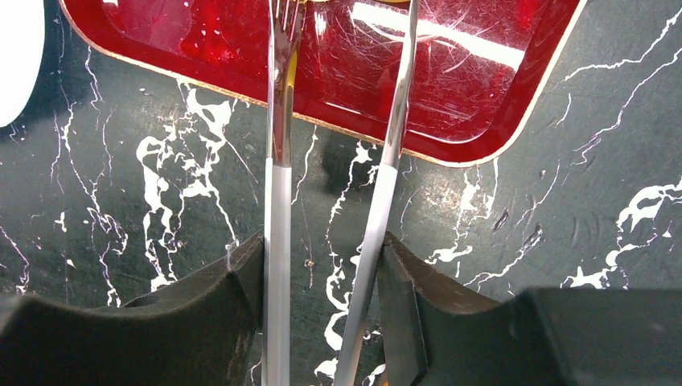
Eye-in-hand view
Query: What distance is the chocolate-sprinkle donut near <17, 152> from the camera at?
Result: This image doesn't seem to have a chocolate-sprinkle donut in it.
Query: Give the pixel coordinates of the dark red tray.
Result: <450, 96>
